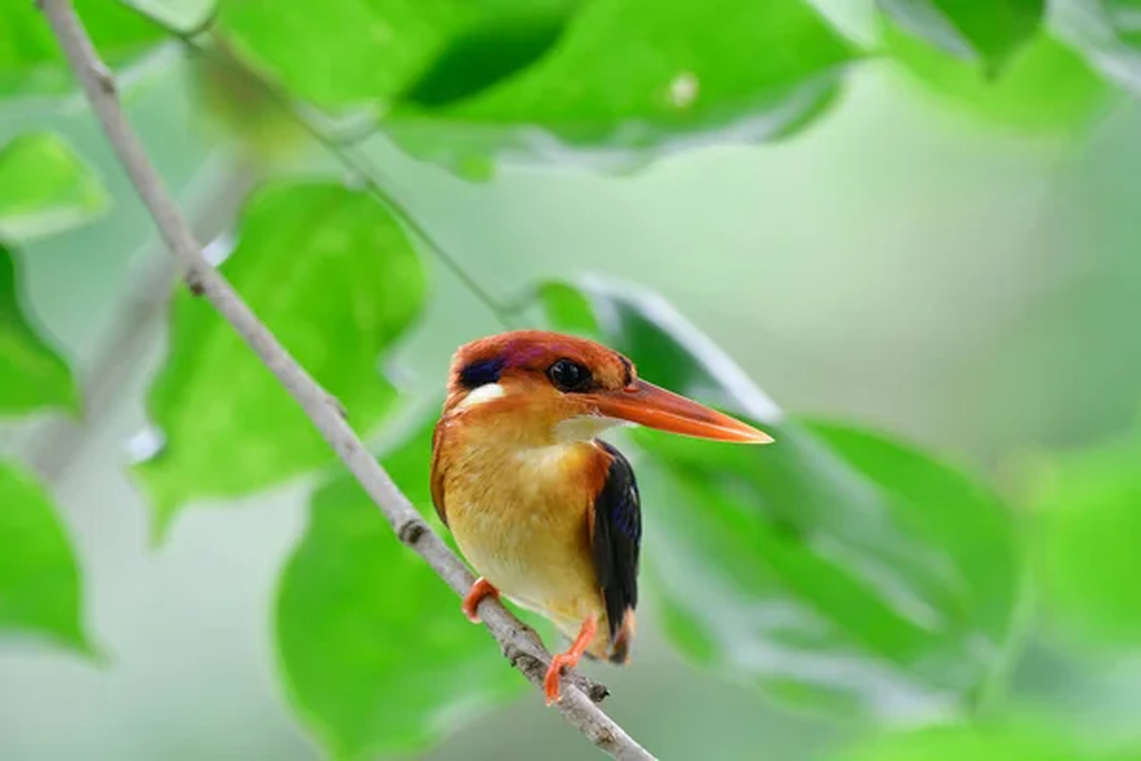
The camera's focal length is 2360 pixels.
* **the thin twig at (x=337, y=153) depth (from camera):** 0.53 meters.
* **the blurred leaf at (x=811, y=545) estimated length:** 0.13 meters.
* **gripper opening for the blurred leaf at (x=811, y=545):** 0.06 meters.
